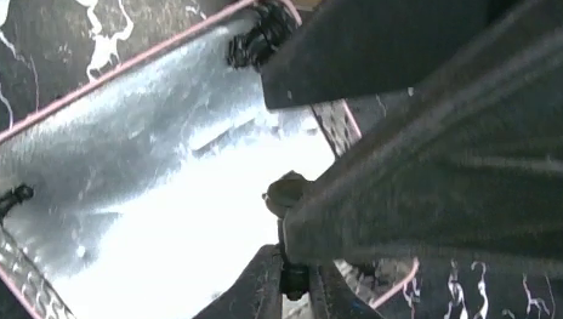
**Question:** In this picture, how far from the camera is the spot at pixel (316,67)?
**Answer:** 5.9 inches.

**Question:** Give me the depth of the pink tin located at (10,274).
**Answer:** 9.1 inches.

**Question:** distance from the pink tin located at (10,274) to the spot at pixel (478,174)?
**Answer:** 8.3 inches.

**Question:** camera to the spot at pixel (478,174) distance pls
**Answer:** 3.7 inches.

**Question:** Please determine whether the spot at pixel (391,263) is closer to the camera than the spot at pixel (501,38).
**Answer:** Nope.

